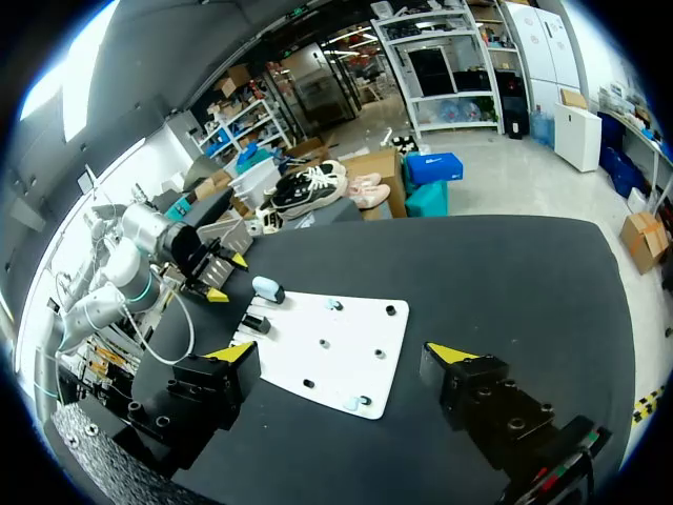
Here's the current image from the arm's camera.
* **range to the spot at (461, 141):** 81.7 inches.
* **the spot at (219, 359) vs the spot at (273, 107) closest:** The spot at (219, 359).
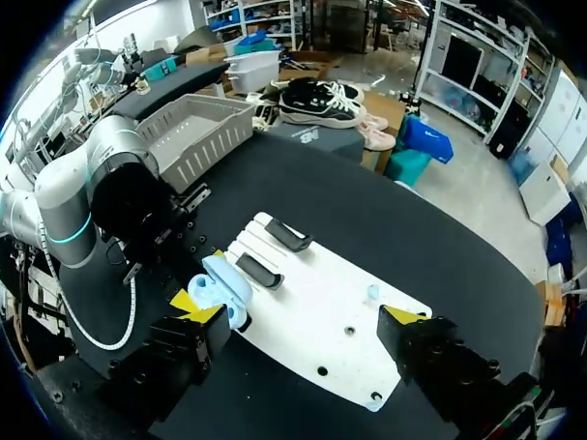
* **range to the spot at (190, 156):** 13.0 inches.
* **the spot at (366, 311) vs the spot at (312, 179) closest:** The spot at (366, 311).
